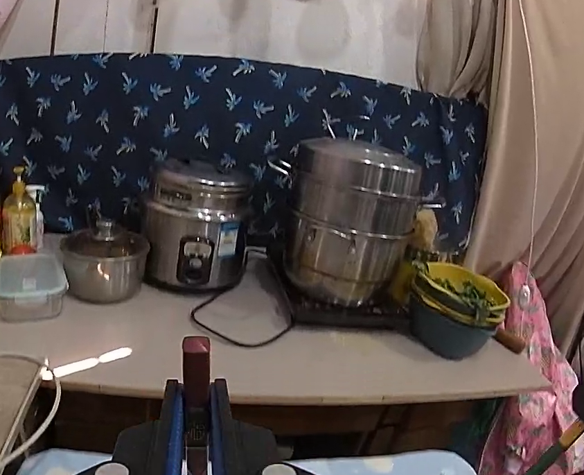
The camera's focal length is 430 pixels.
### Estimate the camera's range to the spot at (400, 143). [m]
1.197 meters

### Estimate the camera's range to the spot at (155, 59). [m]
0.968 meters

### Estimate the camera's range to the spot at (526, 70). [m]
1.060 meters

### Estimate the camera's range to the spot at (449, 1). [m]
1.106 meters

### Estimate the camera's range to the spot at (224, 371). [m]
0.671 meters

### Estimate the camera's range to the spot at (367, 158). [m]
0.797 meters

